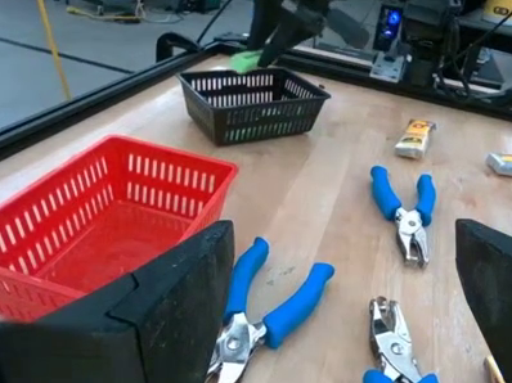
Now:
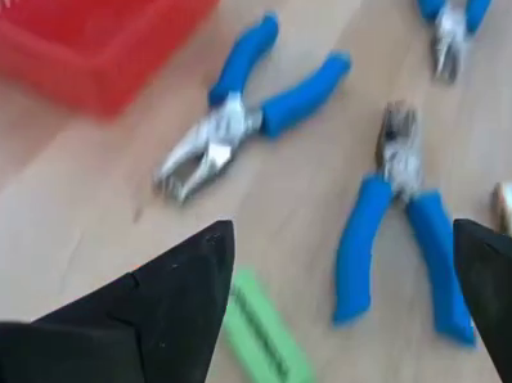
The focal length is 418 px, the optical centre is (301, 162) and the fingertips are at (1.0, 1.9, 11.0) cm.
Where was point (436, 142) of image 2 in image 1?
[421, 322]
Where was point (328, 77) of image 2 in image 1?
[316, 283]
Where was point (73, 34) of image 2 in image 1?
[87, 274]
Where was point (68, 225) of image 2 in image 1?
out of view
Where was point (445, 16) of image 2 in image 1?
[402, 216]
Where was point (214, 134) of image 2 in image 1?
[225, 354]
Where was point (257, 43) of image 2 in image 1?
[252, 264]
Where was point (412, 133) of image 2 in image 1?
[397, 319]
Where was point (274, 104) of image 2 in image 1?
[274, 316]
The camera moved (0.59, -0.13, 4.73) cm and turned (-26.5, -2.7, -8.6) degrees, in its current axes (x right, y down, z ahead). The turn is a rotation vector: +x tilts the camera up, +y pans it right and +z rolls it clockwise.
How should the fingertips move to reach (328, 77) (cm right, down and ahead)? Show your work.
Same point in image 1: (316, 283)
Lens distortion: small
Corrected for the turn = (316, 283) rotated by (26.5, 2.7, 8.6) degrees = (332, 89)
Disparity in y = 89 - 77 = 12 px
Pixels from centre = 89 - 162 = -73 px
Depth = (focal length * move down - pixels from centre * move ahead) / disparity = (418 * (-0.13) - (-73) * 4.73) / 12 = (-54.34 - (-345.29)) / 12 = 290.95 / 12 = 24.2 cm
Right of the camera = (x - centre x) * depth / focal length = (328 - 301) * 24.2 / 418 = 1.6 cm
Down from the camera = (y - centre y) * depth / focal length = (77 - 162) * 24.2 / 418 = -4.9 cm
From the fingertips = (right, down, depth) - fingertips = (1.6, -4.9, 24.2) - (1.0, 1.9, 11.0) = (0.6, -6.8, 13.2) cm
Between the fingers? no
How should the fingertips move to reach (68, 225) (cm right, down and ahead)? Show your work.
Same point in image 1: out of view, so can't triangulate
Depth by eye ≈ 19.3 cm
Right of the camera = (x - centre x) * depth / focal length = (68 - 301) * 19.3 / 418 = -10.8 cm
Down from the camera = (y - centre y) * depth / focal length = (225 - 162) * 19.3 / 418 = 2.9 cm
From the fingertips = (right, down, depth) - fingertips = (-10.8, 2.9, 19.3) - (1.0, 1.9, 11.0) = (-11.8, 1.0, 8.3) cm
Between the fingers? no
